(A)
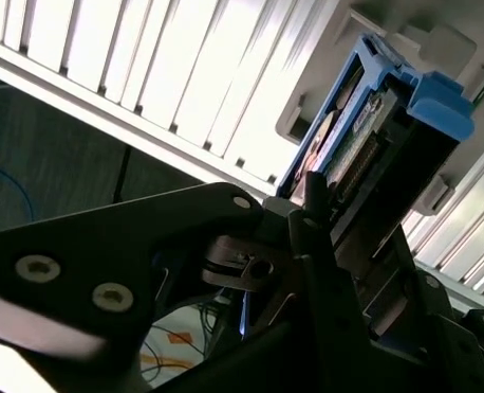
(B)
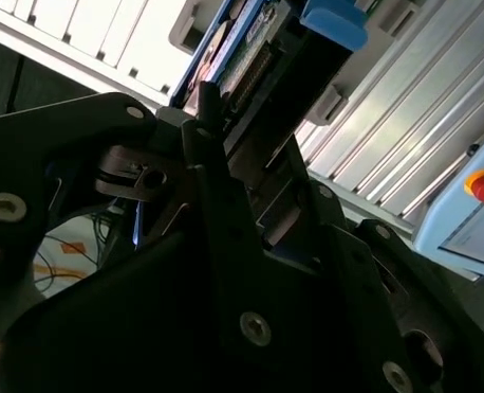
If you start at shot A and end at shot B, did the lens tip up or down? Down.
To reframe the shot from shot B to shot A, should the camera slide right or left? Left.
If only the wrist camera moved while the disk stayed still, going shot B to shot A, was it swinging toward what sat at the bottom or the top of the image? The top.
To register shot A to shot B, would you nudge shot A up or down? Up.
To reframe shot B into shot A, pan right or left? Left.
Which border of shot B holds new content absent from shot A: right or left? Right.
